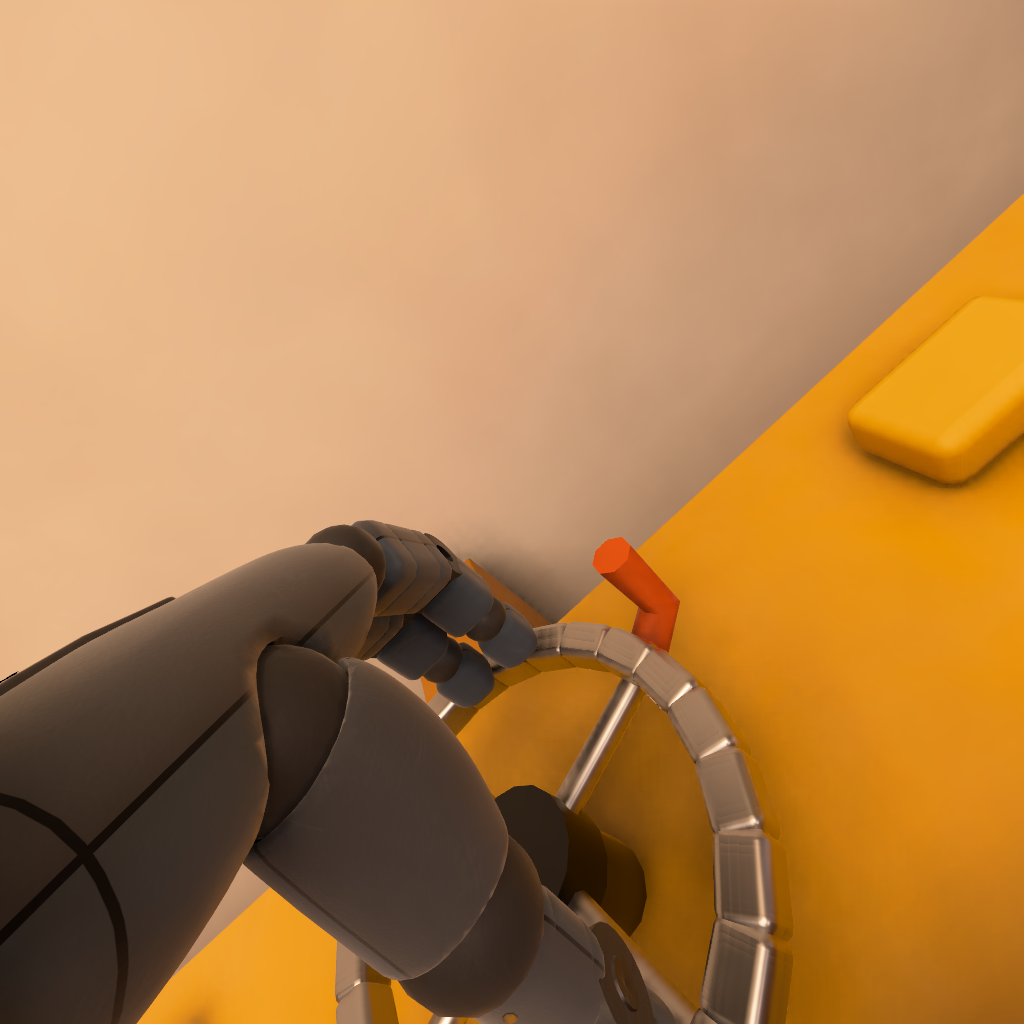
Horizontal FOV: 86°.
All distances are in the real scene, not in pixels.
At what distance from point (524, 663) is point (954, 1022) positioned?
0.122m

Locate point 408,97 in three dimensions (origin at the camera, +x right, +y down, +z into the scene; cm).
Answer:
(-5.7, -22.7, 30.0)

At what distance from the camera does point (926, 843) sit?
0.418 ft

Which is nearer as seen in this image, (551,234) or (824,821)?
(824,821)

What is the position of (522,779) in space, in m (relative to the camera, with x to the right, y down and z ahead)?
(0.004, 0.102, 0.209)

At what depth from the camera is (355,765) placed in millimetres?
65

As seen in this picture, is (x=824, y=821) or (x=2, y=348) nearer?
(x=824, y=821)

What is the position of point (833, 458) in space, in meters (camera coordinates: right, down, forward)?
(0.120, -0.020, 0.205)

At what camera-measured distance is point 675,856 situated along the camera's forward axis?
0.160 m

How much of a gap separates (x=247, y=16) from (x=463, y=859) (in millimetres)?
368

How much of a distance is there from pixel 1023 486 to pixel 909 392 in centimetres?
4.1

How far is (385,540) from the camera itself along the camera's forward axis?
0.124m

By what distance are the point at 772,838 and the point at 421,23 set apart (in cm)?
38.1

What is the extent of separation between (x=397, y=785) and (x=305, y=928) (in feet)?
0.773

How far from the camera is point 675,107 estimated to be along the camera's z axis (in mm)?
344

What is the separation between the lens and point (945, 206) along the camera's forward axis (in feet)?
1.436

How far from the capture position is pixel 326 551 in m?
0.100

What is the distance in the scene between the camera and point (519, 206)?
0.342 m

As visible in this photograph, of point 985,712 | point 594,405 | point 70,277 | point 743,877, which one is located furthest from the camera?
point 594,405

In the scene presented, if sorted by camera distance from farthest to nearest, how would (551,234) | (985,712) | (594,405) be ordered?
(594,405)
(551,234)
(985,712)

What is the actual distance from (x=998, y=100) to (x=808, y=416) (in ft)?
1.337

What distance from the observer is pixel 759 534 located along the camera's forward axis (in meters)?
0.206

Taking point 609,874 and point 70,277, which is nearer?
point 609,874
